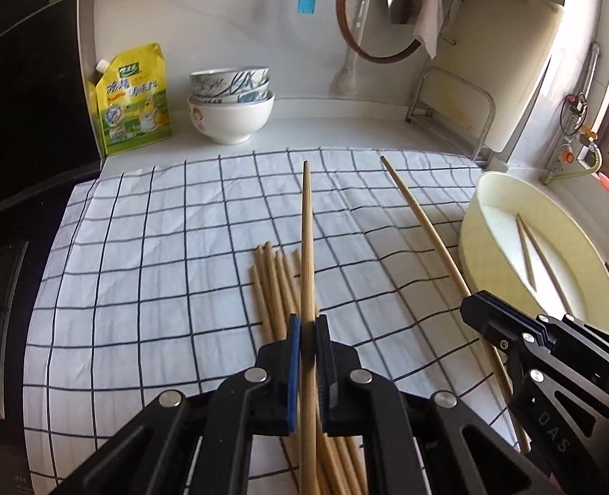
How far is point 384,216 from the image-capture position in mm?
324

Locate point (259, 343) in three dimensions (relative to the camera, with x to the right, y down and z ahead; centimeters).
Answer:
(-3.6, 7.5, 20.4)

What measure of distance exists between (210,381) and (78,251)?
20.2 centimetres

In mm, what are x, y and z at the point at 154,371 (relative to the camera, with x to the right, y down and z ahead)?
(-116, 94, 172)

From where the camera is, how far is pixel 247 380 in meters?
0.069

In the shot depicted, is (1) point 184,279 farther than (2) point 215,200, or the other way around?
(2) point 215,200

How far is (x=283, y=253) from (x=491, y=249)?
20.2 centimetres

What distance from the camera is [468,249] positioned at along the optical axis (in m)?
0.259

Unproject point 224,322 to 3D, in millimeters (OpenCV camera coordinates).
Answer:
(-66, 61, 211)

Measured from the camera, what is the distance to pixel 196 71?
0.376 meters

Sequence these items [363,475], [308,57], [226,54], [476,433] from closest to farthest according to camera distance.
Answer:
[476,433]
[363,475]
[226,54]
[308,57]

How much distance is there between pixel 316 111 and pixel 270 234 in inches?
14.27

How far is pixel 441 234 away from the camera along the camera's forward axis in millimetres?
322

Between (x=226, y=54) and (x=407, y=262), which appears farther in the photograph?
(x=226, y=54)

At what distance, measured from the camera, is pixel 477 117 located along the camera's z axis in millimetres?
427

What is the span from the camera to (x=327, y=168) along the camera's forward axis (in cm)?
37.8

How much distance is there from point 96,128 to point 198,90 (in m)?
0.186

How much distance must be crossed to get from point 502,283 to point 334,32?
0.504 metres

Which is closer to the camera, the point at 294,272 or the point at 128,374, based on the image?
the point at 128,374

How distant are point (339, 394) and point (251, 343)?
148mm

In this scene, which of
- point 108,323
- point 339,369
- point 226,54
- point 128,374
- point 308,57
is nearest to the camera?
point 339,369

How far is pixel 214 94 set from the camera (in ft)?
1.041

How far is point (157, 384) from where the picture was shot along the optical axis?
6.51 inches
